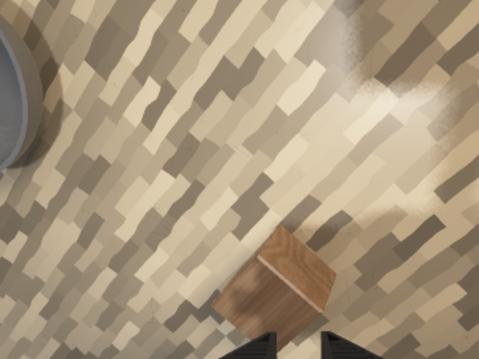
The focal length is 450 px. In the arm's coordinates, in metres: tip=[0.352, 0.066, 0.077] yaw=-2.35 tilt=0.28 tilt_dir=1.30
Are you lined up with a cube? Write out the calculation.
Cube: at (277, 289)
Going straight down, the gripper lands at: (338, 248)
Gap right in the image ≈ -0.023 m
Gap up in the image ≈ -0.005 m
Image right, in the arm's axes = (cos(yaw), sin(yaw)) = (cos(-2.35), sin(-2.35)) = (-0.703, -0.711)
Image up, in the arm's axes = (-sin(yaw), cos(yaw)) = (0.711, -0.703)
Move = gap right × image right + gap up × image up = -0.023 × (-0.703, -0.711) + (-0.005) × (0.711, -0.703) = (0.013, 0.020) m
New position = tip + move = (0.352, 0.066) + (0.013, 0.020) = (0.365, 0.086) m
Distance to move = √(0.013² + 0.020²) = 0.024 m
Lined up (within 0.02 m)? 0.024 ≥ 0.02, so no
